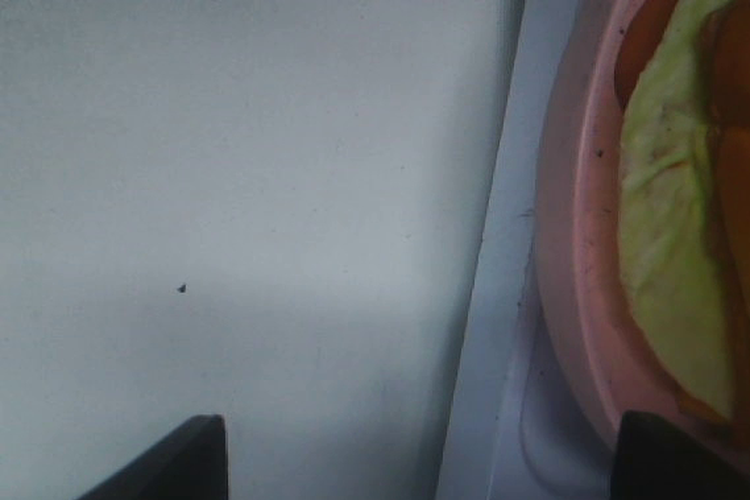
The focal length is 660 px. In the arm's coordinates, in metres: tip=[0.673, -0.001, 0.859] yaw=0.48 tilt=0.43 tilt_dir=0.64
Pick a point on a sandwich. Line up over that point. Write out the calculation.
Sandwich: pixel (730, 85)
Going straight down, the gripper lands at: (276, 296)
Offset right in the picture ≈ 0.109 m
Offset up in the picture ≈ 0.066 m
Picture right, in the arm's axes = (cos(yaw), sin(yaw)) = (cos(0.48), sin(0.48)) = (0.887, 0.462)
Picture up, in the arm's axes = (-sin(yaw), cos(yaw)) = (-0.462, 0.887)
Move = offset right * picture right + offset up * picture up = 0.109 * (0.887, 0.462) + 0.066 * (-0.462, 0.887) = (0.066, 0.109) m
Target = tip + move = (0.673, -0.001) + (0.066, 0.109) = (0.739, 0.108) m
Distance to move = sqrt(0.066^2 + 0.109^2) = 0.127 m
Already lined up (within 0.02 m)? 0.127 >= 0.02, so no
